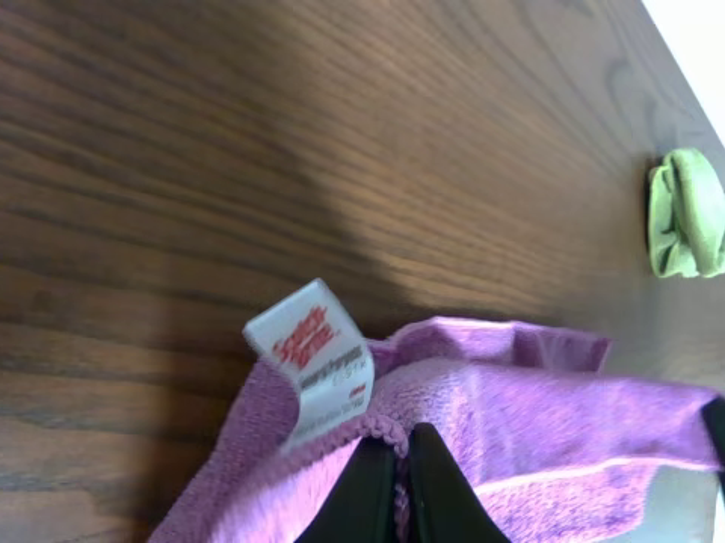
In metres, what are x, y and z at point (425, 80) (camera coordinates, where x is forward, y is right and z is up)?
(0.207, 0.027, 0.081)

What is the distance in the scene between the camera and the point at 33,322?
118mm

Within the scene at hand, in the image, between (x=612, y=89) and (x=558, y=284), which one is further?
(x=612, y=89)

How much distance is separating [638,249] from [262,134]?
1.177 ft

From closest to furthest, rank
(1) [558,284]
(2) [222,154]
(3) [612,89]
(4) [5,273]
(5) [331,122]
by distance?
(4) [5,273]
(2) [222,154]
(5) [331,122]
(1) [558,284]
(3) [612,89]

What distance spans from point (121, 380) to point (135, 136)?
0.209 ft

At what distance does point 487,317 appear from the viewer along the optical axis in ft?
0.806

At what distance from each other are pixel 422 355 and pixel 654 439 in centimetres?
13.4

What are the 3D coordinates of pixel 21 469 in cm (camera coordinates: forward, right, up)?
(11.8, -7.9, -4.6)

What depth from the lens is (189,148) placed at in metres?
0.141

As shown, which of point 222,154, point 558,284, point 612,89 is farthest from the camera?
point 612,89

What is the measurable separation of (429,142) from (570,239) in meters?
0.148

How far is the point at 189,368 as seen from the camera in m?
0.144

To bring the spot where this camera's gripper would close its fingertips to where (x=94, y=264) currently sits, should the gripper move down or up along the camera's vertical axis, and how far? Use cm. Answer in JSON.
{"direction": "up", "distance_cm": 3.6}

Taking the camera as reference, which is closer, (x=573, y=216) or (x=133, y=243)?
(x=133, y=243)

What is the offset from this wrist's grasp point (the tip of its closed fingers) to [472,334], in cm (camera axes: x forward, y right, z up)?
(13.4, 4.7, 0.4)

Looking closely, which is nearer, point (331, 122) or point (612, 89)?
point (331, 122)

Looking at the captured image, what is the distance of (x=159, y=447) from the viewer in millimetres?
139

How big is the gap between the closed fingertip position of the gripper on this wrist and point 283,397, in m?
0.065

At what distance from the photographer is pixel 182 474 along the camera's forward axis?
0.143m

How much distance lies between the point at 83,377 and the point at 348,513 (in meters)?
0.092

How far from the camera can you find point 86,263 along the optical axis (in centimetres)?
12.5

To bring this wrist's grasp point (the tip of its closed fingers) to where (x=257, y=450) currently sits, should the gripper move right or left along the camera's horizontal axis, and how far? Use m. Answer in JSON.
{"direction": "left", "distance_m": 0.036}

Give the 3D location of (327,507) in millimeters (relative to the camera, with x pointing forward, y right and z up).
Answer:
(65, -5, -31)

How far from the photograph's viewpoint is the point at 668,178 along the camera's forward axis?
410 mm

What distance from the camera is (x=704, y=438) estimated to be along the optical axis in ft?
0.801

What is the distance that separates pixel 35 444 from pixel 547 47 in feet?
0.980
